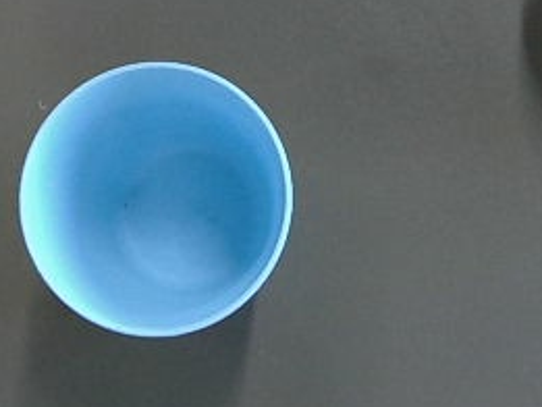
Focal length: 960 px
Question: how about the surface at (38, 59), is it farther than 20 centimetres from the camera
Answer: yes

Question: what is distance of the surface at (540, 210) to the camera
Give it in centimetres. Reply in plain English.
Answer: From the look of it, the surface at (540, 210) is 34.9 centimetres from the camera.

Question: Measure the surface at (484, 96) to the surface at (38, 59), straight line. Give it in centimetres. Reply in plain English.
Answer: The Euclidean distance from the surface at (484, 96) to the surface at (38, 59) measures 16.8 centimetres.

Question: What depth does the camera see the surface at (466, 173) at in centimetres? Reply in plain English.
Answer: From where the picture was taken, the surface at (466, 173) is about 35.1 centimetres away.

Question: what depth is the surface at (484, 96) at
Give it in centimetres. Reply in plain English.
Answer: Measured from the camera, the surface at (484, 96) is 35.3 centimetres away.

Question: How far is the surface at (106, 260) from me, looking through this camera in centimetres? Reply in plain English.
Answer: The range from the camera to the surface at (106, 260) is 33.6 centimetres.

Question: distance from camera to the surface at (36, 403) in centimetres? Reply in plain English.
Answer: From the lens, the surface at (36, 403) is about 35.0 centimetres away.

Question: What's the distance from my viewpoint to the surface at (484, 289) in centimetres? Reply in plain English.
Answer: The estimated depth of the surface at (484, 289) from the camera is 34.7 centimetres.

